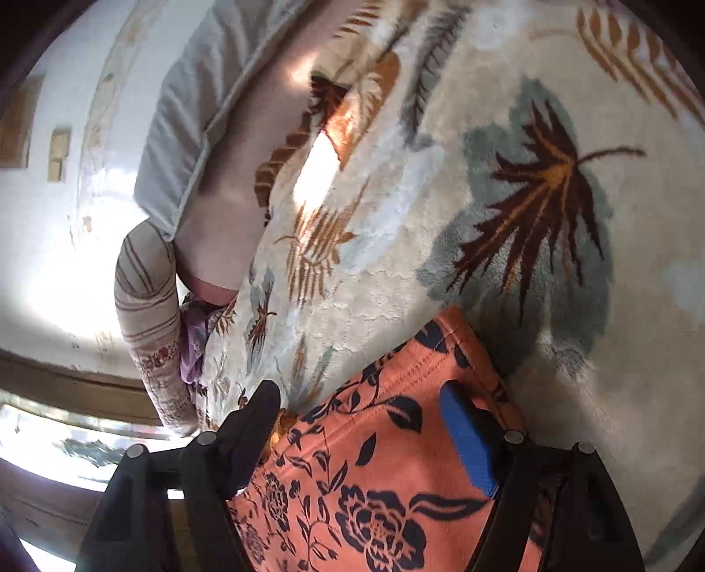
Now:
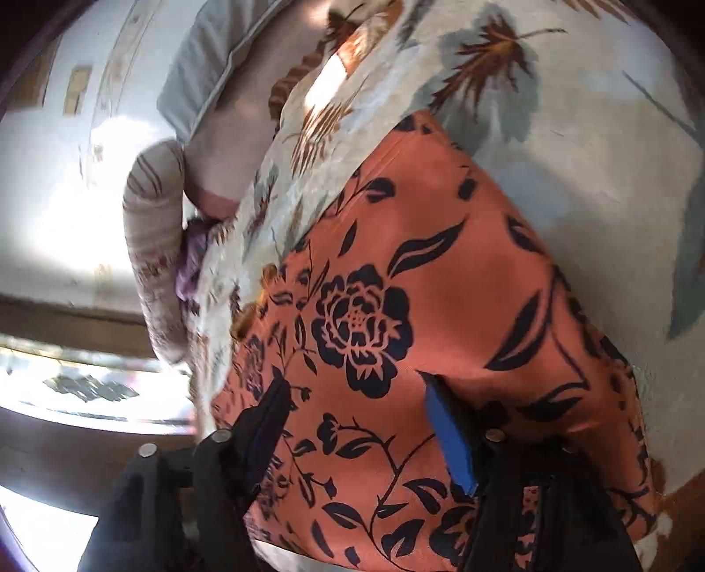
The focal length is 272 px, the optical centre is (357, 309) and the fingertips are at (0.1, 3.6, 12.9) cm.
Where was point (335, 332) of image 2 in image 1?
[358, 530]
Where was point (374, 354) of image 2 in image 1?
[388, 559]
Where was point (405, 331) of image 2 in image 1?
[416, 558]
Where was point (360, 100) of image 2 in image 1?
[362, 221]
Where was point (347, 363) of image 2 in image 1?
[366, 553]
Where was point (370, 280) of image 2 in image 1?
[392, 505]
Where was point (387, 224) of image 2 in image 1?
[410, 462]
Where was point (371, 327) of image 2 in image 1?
[389, 541]
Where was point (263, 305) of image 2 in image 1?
[278, 453]
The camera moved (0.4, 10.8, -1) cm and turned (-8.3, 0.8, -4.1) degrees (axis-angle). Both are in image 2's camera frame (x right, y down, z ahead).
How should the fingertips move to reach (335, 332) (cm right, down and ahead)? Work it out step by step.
Same point in image 1: (358, 530)
Lens distortion: too large to triangulate
Estimated depth ≈ 16.0 cm
Right of the camera = (x - centre x) · depth / focal length = (335 - 357) · 16.0 / 272 = -1.3 cm
Down from the camera = (y - centre y) · depth / focal length = (332 - 309) · 16.0 / 272 = 1.4 cm
From the fingertips = (right, down, depth) - fingertips = (-1.3, 1.4, 16.0) - (0.1, 3.6, 12.9) = (-1.4, -2.2, 3.1) cm
Would closing now pinch that exact spot? no
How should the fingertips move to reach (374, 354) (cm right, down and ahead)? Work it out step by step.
Same point in image 1: (388, 559)
Lens distortion: too large to triangulate
Estimated depth ≈ 13.2 cm
Right of the camera = (x - centre x) · depth / focal length = (374 - 357) · 13.2 / 272 = 0.8 cm
Down from the camera = (y - centre y) · depth / focal length = (354 - 309) · 13.2 / 272 = 2.2 cm
From the fingertips = (right, down, depth) - fingertips = (0.8, 2.2, 13.2) - (0.1, 3.6, 12.9) = (0.7, -1.4, 0.3) cm
Would closing now pinch that exact spot? maybe
